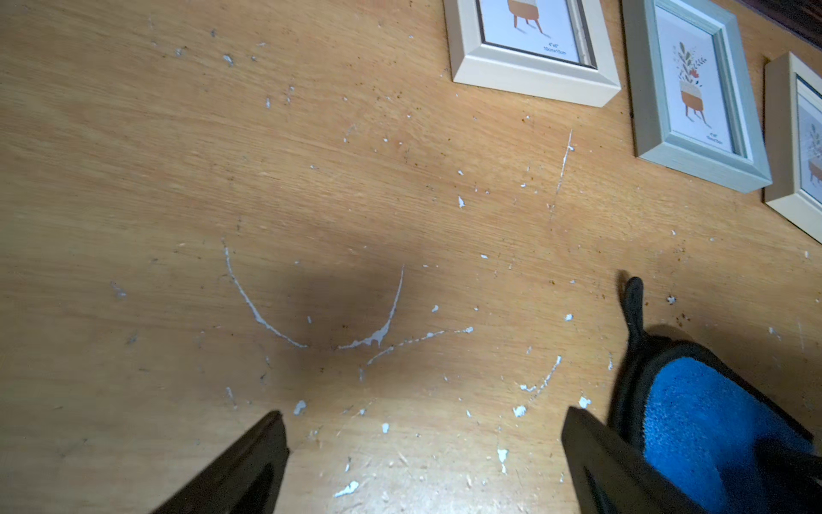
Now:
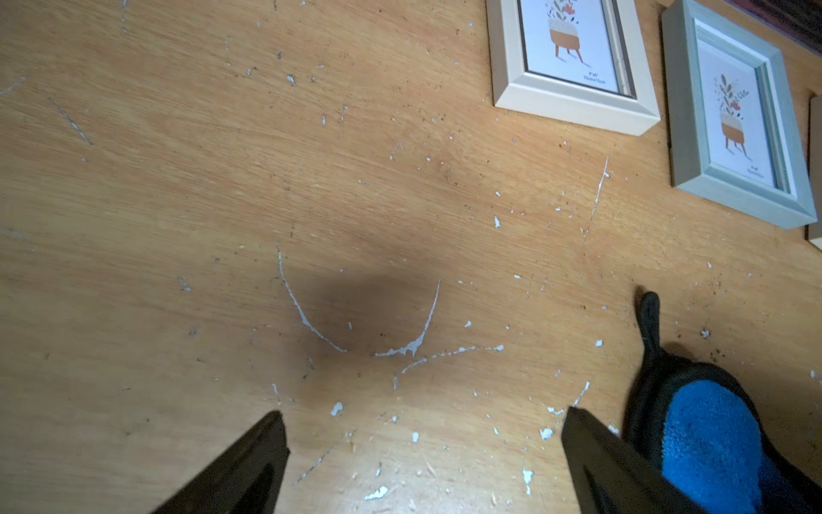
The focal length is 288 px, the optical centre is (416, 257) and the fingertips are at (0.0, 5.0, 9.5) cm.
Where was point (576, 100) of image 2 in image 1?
[537, 72]
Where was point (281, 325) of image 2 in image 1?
[233, 325]
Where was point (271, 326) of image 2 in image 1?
[221, 326]
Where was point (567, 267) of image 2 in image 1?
[535, 244]
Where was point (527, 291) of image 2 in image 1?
[494, 271]
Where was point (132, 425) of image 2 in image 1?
[67, 446]
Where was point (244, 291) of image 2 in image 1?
[188, 291]
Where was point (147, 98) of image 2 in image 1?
[59, 84]
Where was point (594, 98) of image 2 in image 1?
[555, 69]
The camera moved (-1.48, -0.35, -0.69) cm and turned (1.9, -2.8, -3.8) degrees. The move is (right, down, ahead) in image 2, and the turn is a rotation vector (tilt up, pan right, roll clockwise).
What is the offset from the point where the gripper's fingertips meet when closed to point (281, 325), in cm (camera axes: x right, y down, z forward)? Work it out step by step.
In image 1: (233, 325)
Lens distortion: small
Corrected for the turn = (233, 325) rotated by (-1.9, 2.8, 3.8) degrees = (247, 321)
Shift in x = 247 - 281 = -34 px
Pixels from centre = 247 - 416 = -169 px
Depth = (focal length · move right - pixels from centre · move ahead) / shift = (288 · (-1.48) - (-169) · (-0.69)) / (-34) = (-426.24 - 116.61) / (-34) = -542.85 / (-34) = 16.0 cm
Right of the camera ≈ -7.5 cm
Down from the camera ≈ 3.5 cm
Offset = (right, down, depth) - fingertips = (-7.5, 3.5, 16.0) - (0.0, 5.0, 9.5) = (-7.5, -1.5, 6.5) cm
If I closed now, would that point be between the fingertips? no
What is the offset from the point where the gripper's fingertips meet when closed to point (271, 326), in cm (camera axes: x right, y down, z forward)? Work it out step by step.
In image 1: (221, 326)
Lens distortion: small
Corrected for the turn = (221, 326) rotated by (-1.9, 2.8, 3.8) degrees = (235, 321)
Shift in x = 235 - 271 = -36 px
Pixels from centre = 235 - 416 = -181 px
Depth = (focal length · move right - pixels from centre · move ahead) / shift = (288 · (-1.48) - (-181) · (-0.69)) / (-36) = (-426.24 - 124.89) / (-36) = -551.13 / (-36) = 15.3 cm
Right of the camera ≈ -7.7 cm
Down from the camera ≈ 3.4 cm
Offset = (right, down, depth) - fingertips = (-7.7, 3.4, 15.3) - (0.0, 5.0, 9.5) = (-7.7, -1.6, 5.8) cm
If I closed now, would that point be between the fingertips? no
